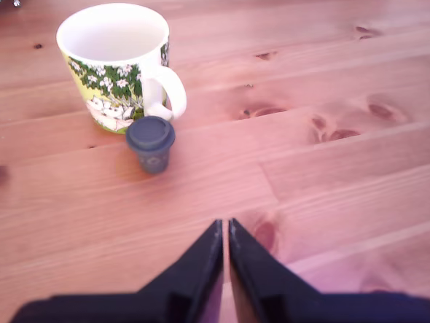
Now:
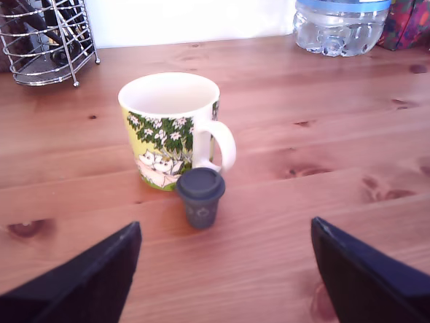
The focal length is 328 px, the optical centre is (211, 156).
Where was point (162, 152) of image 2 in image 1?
[110, 99]
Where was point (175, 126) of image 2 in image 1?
[120, 74]
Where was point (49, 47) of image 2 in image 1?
out of view
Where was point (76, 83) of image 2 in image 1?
[16, 2]
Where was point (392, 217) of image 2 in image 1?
[333, 158]
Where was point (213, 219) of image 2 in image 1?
[165, 165]
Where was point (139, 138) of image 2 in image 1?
[84, 84]
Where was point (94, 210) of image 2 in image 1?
[47, 155]
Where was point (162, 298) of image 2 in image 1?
[116, 241]
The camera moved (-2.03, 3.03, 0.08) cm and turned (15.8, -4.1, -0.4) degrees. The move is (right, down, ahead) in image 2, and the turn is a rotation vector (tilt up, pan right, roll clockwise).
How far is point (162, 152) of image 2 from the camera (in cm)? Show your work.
Same point in image 1: (110, 99)
Lens distortion: small
Corrected for the turn = (110, 99) rotated by (-15.8, 4.1, 0.4) degrees = (136, 190)
Parallax in y = 190 - 152 = 38 px
Pixels from centre = 190 - 156 = 34 px
Depth = (focal length * move down - pixels from centre * move ahead) / parallax = (328 * 3.03 - 34 * 0.08) / 38 = (993.84 - 2.72) / 38 = 991.12 / 38 = 26.1 cm
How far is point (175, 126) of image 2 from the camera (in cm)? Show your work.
Same point in image 1: (120, 74)
Lens distortion: small
Corrected for the turn = (120, 74) rotated by (-15.8, 4.1, 0.4) degrees = (147, 166)
Parallax in y = 166 - 126 = 40 px
Pixels from centre = 166 - 156 = 10 px
Depth = (focal length * move down - pixels from centre * move ahead) / parallax = (328 * 3.03 - 10 * 0.08) / 40 = (993.84 - 0.8) / 40 = 993.04 / 40 = 24.8 cm
